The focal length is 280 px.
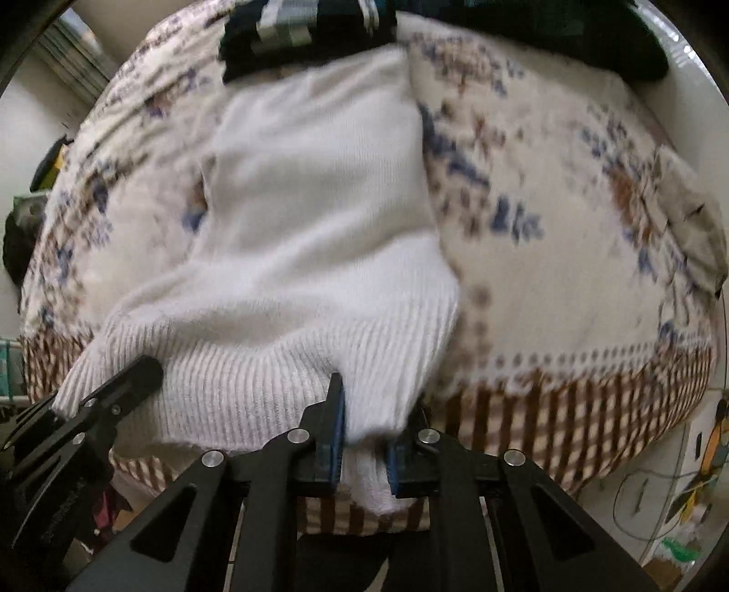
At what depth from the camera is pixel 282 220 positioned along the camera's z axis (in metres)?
0.15

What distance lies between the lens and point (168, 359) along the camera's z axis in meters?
0.11

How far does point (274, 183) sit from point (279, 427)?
0.14 meters

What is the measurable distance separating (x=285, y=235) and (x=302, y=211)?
1.8cm

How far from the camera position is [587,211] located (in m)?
0.20

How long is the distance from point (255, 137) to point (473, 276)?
0.20 meters

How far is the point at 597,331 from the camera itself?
0.19 metres

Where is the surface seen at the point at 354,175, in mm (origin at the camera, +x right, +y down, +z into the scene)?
(-9, -81, 153)

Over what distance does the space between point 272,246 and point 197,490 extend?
0.14 m

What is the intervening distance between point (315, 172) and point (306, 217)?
3.0 cm

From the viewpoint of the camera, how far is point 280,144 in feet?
0.52

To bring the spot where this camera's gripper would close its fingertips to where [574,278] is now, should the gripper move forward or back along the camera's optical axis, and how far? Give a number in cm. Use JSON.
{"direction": "forward", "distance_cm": 6.8}

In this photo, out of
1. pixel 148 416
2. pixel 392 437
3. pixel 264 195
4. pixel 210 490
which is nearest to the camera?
pixel 210 490

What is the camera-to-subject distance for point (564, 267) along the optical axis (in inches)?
7.79

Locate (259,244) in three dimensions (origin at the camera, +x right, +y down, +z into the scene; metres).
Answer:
(-0.066, -0.039, 0.155)

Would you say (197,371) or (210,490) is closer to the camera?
(210,490)

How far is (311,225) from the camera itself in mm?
153

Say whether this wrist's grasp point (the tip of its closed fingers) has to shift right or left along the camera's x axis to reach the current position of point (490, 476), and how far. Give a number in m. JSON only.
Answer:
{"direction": "right", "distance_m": 0.031}

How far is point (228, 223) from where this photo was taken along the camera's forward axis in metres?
0.15

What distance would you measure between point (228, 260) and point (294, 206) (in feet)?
0.17

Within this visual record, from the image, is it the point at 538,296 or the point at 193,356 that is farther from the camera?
the point at 538,296

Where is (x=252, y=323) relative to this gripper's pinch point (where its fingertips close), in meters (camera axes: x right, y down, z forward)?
(-0.059, -0.030, 0.000)

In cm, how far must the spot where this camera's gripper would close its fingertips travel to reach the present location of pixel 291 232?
9.7

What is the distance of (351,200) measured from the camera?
15.3cm

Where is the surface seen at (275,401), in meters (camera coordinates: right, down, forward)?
(-0.035, 0.035, 0.096)

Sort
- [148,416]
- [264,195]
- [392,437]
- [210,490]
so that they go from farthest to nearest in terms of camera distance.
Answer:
[264,195] > [148,416] > [392,437] > [210,490]
